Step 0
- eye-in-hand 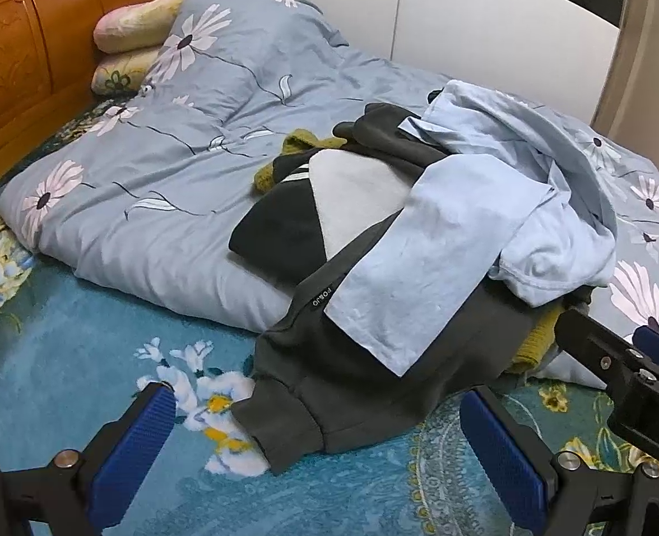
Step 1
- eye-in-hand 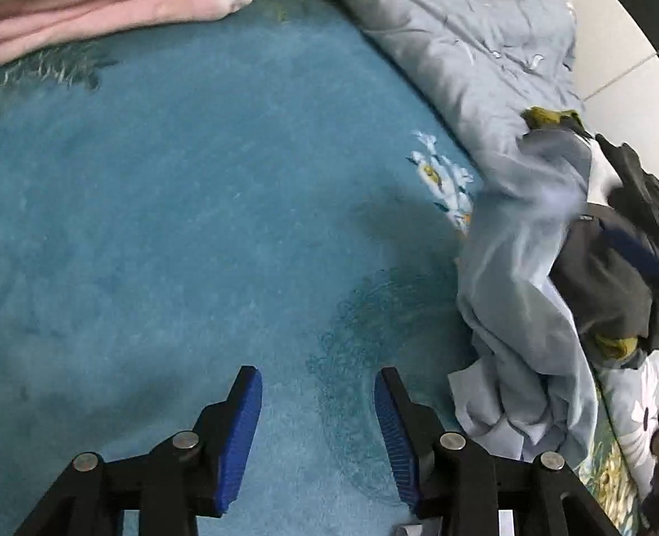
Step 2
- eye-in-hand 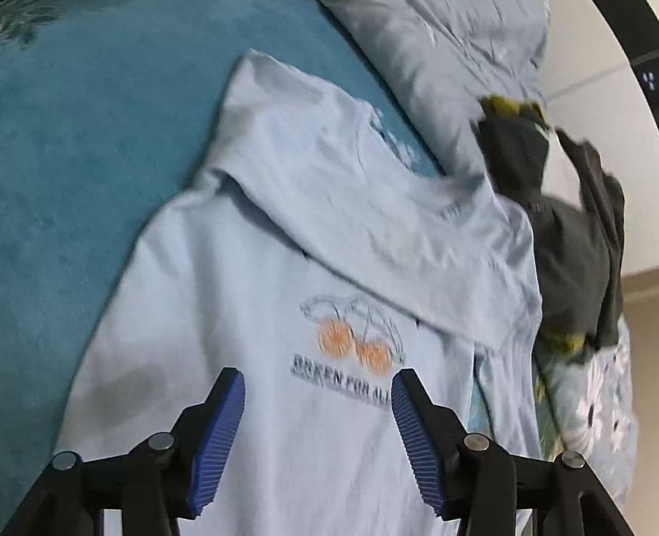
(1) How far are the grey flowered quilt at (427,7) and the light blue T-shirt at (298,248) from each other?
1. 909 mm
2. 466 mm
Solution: 2
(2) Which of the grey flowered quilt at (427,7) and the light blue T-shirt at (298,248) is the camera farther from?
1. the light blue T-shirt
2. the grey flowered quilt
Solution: 2
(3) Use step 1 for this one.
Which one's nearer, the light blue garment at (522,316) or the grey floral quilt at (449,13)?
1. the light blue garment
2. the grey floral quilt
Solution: 1
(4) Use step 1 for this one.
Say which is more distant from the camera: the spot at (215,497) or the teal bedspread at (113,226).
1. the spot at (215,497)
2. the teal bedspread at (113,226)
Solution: 2
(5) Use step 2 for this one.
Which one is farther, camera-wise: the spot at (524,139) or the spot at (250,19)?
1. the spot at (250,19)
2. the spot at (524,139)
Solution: 2
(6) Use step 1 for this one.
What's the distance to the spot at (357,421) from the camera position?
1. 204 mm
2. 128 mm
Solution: 1
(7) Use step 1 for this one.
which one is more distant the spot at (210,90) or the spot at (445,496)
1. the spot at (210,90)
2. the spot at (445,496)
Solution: 1
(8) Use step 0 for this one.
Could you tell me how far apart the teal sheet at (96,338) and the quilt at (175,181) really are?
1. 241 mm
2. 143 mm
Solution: 1
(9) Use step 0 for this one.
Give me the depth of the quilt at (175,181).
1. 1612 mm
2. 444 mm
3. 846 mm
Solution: 2
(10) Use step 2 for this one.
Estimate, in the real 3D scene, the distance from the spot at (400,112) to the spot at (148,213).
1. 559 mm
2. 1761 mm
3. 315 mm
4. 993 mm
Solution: 3
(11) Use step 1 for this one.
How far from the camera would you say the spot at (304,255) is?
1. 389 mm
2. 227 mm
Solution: 2
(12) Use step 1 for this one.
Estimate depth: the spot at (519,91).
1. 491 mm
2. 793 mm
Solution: 1
